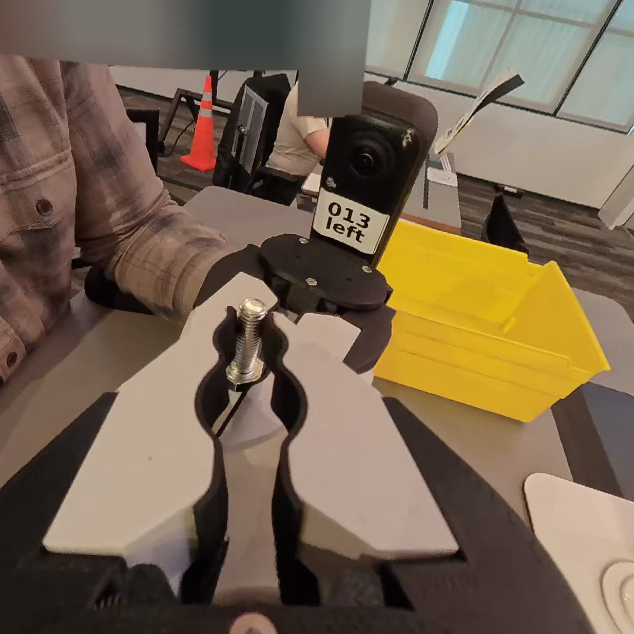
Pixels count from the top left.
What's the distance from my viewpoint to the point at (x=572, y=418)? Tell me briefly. Roughly 52 centimeters from the viewpoint.
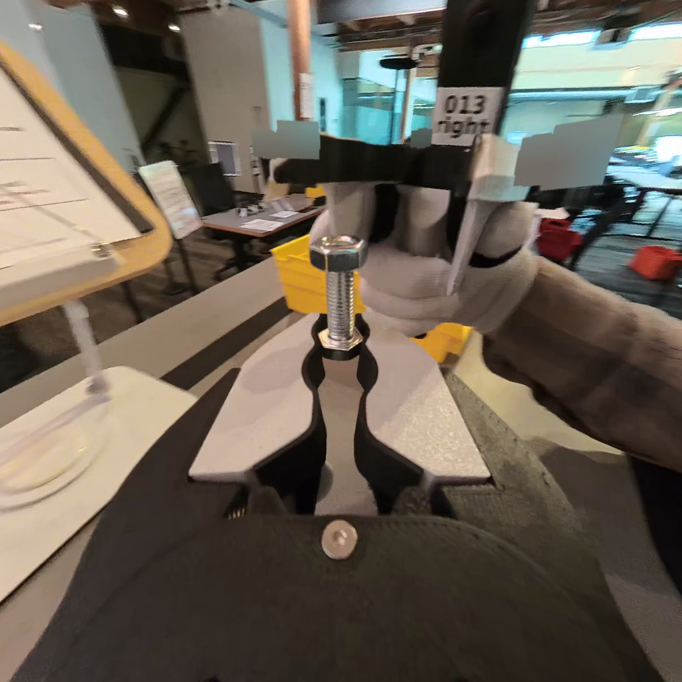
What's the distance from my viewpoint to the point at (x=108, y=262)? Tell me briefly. Roughly 21 centimeters from the viewpoint.
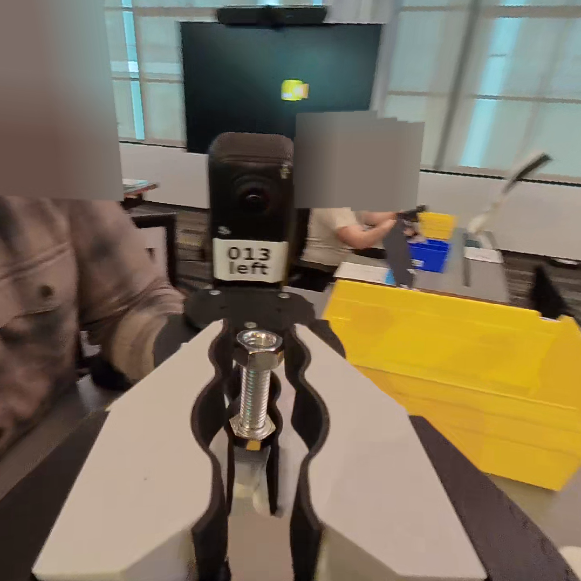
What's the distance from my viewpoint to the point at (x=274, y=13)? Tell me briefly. Roughly 356 centimeters from the viewpoint.
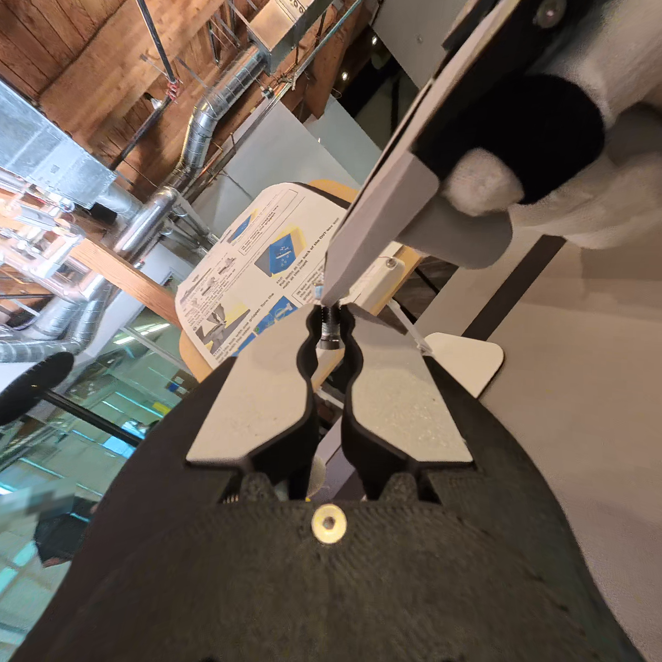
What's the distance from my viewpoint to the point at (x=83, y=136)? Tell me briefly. Roughly 213 centimeters from the viewpoint.
